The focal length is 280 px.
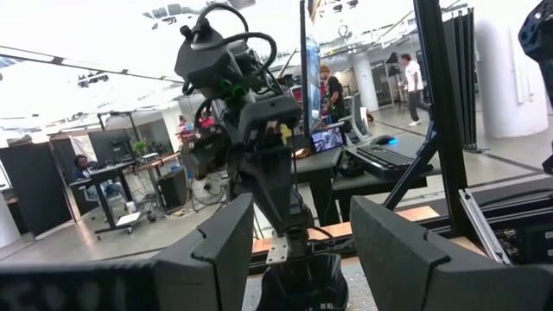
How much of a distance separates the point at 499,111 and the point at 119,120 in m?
5.665

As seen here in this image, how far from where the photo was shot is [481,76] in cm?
347.8

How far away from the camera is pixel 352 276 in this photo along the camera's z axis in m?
0.560

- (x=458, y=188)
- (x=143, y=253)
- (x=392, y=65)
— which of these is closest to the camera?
(x=458, y=188)

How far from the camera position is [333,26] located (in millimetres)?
4566

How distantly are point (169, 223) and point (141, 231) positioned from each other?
1.258 feet

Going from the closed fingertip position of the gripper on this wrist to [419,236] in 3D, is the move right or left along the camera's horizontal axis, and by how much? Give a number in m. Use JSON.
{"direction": "right", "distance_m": 0.026}

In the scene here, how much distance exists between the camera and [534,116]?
10.882ft

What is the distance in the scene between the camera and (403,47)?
4.475m

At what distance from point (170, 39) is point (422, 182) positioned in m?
4.316

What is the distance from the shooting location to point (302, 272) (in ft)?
1.066

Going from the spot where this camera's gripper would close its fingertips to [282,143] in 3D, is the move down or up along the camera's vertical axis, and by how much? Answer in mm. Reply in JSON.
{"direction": "up", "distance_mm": 35}

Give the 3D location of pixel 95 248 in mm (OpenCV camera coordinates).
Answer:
(-2377, 1170, 3588)

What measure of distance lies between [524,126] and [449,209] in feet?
12.722

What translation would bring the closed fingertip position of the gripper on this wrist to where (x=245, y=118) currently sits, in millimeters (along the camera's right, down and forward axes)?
(-43, -58, 165)

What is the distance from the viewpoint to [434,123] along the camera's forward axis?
558 mm

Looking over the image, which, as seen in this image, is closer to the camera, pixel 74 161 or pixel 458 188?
pixel 458 188

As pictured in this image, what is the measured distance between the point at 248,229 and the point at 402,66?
516.6 cm

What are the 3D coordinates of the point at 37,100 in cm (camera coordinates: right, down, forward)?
(-371.9, -88.5, 426.2)

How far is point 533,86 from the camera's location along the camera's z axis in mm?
3222

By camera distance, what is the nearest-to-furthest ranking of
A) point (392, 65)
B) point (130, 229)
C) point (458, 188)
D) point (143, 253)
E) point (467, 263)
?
point (467, 263) < point (458, 188) < point (143, 253) < point (130, 229) < point (392, 65)

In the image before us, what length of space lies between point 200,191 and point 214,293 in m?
4.381

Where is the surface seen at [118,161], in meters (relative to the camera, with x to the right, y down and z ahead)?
(-2.309, 0.044, 4.009)

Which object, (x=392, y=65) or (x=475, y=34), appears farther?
(x=392, y=65)

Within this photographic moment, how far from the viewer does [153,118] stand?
16.468 feet

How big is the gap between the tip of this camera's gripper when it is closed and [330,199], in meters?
0.881

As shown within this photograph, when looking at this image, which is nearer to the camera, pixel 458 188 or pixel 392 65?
pixel 458 188
